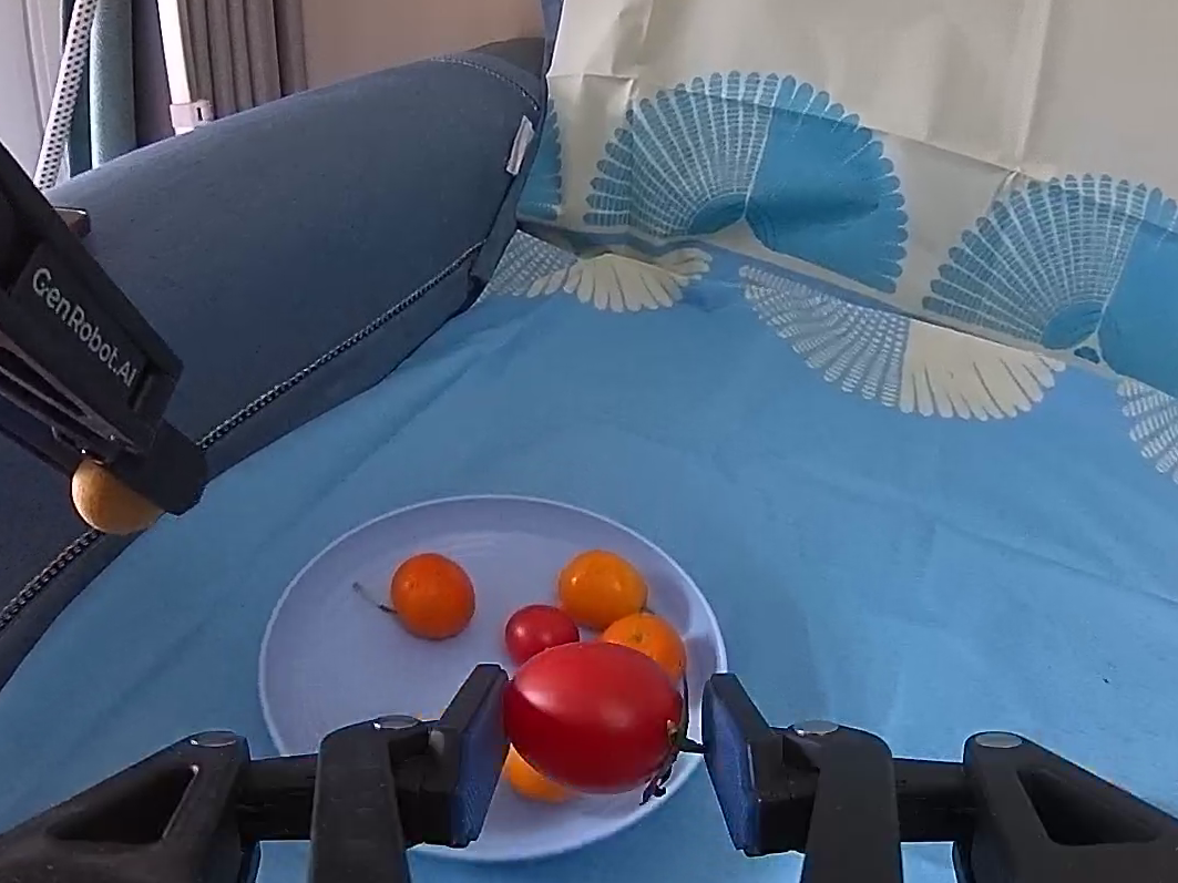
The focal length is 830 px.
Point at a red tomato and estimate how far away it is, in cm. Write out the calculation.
Position in the image: (590, 709)
Edge pixels: (592, 643), (592, 791)
Span in the image = 791 − 643 = 148 px
Actual span ≈ 2.3 cm
Distance from the camera = focal length × actual span / span in the image = 830 × 2.3 / 148 = 12.9 cm
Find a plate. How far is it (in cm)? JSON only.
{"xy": [337, 659], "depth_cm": 33.8}
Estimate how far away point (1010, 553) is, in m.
0.43
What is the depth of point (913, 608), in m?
0.40
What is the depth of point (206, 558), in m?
0.37
